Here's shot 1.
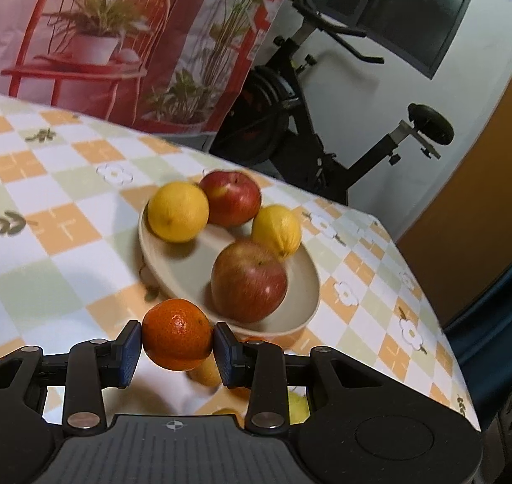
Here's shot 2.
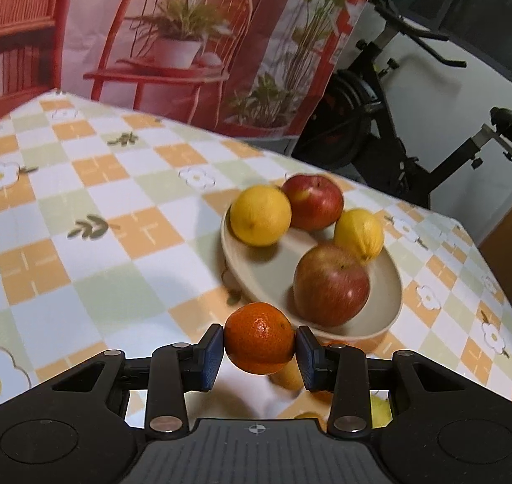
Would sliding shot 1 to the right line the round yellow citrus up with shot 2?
Yes.
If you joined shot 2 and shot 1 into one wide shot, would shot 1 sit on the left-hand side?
No.
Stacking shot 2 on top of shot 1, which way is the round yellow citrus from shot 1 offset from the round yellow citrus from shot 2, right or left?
Left.
